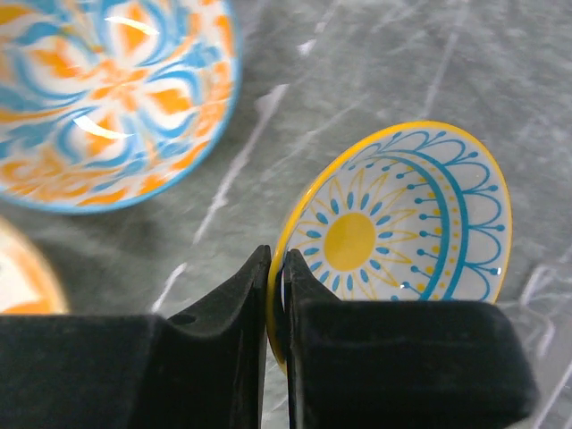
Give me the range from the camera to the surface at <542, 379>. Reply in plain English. The z-distance from the camera to the surface at <542, 379> is 1.2in.
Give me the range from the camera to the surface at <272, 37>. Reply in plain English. The z-distance from the camera to the surface at <272, 37> is 7.6in.
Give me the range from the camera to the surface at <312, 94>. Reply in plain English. The z-distance from the camera to the surface at <312, 94> is 7.7in.
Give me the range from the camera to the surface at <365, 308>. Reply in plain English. The z-distance from the camera to the surface at <365, 308> is 1.4in.
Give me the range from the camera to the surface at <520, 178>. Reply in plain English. The z-distance from the camera to the surface at <520, 178> is 8.4in.
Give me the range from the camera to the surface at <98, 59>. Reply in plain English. The z-distance from the camera to the surface at <98, 59> is 6.8in.
